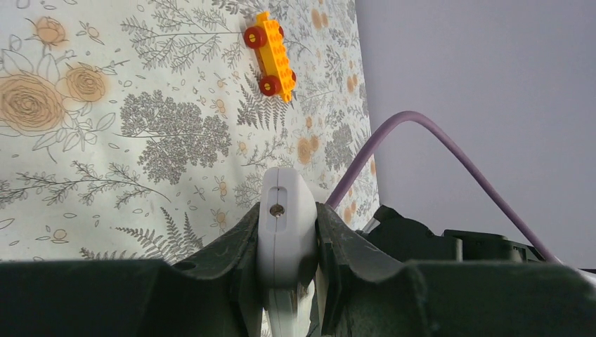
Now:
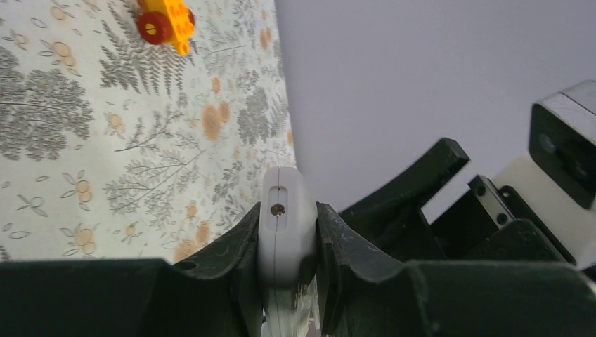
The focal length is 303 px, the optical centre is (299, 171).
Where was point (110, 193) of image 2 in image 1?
[236, 192]
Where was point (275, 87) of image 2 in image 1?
[359, 123]
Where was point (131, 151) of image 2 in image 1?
[250, 166]
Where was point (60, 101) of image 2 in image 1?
[216, 133]
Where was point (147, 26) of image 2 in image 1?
[265, 85]
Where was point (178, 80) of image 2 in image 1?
[282, 119]
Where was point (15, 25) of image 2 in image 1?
[202, 93]
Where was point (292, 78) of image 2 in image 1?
[376, 116]
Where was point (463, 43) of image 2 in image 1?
[552, 75]
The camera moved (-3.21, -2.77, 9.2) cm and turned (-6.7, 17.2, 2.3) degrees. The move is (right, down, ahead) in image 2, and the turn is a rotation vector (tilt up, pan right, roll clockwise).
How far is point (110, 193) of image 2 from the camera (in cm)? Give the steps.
Match in image 1: (236, 192)
Lens distortion: small
With the camera's turn undone = (236, 192) rotated by (6.7, -17.2, -2.3) degrees = (132, 161)
Parallax in y = 161 - 193 = -32 px
Pixels from centre = 161 - 171 = -10 px
Depth = (focal length × move down - pixels from centre × move ahead) / parallax = (303 × (-2.77) - (-10) × 9.2) / (-32) = (-839.31 - (-92)) / (-32) = -747.31 / (-32) = 23.4 cm
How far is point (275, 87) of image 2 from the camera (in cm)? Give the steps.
Match in image 1: (359, 123)
Lens distortion: small
With the camera's turn undone = (359, 123) rotated by (6.7, -17.2, -2.3) degrees = (265, 86)
Parallax in x = 265 - 275 = -10 px
Pixels from centre = 265 - 299 = -34 px
Depth = (focal length × move right - pixels from centre × move ahead) / parallax = (303 × (-3.21) - (-34) × 9.2) / (-10) = (-972.63 - (-312.8)) / (-10) = -659.83 / (-10) = 66.0 cm
